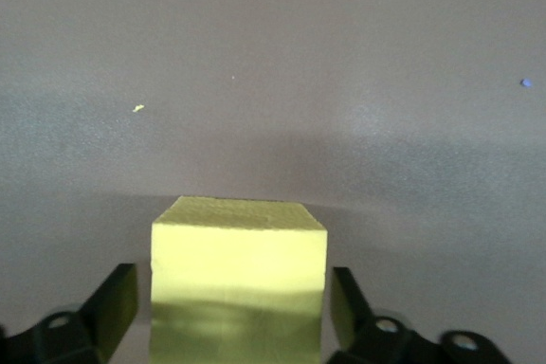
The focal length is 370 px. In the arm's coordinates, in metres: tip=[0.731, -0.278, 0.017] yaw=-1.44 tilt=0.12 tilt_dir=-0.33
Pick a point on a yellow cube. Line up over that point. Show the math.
Yellow cube: pixel (237, 282)
Where the gripper would land: (234, 288)
Error right in the image ≈ 0.002 m
Error up in the image ≈ 0.017 m
Image right, in the arm's axes = (cos(yaw), sin(yaw)) = (cos(-1.44), sin(-1.44)) = (0.130, -0.991)
Image up, in the arm's axes = (-sin(yaw), cos(yaw)) = (0.991, 0.130)
Move = error right × image right + error up × image up = 0.002 × (0.130, -0.991) + 0.017 × (0.991, 0.130) = (0.017, 0.000) m
Goal = tip + move = (0.731, -0.278) + (0.017, 0.000) = (0.748, -0.278) m
Length of the move = √(0.017² + 0.000²) = 0.017 m
Lined up already (within 0.02 m)? 0.017 < 0.02, so yes
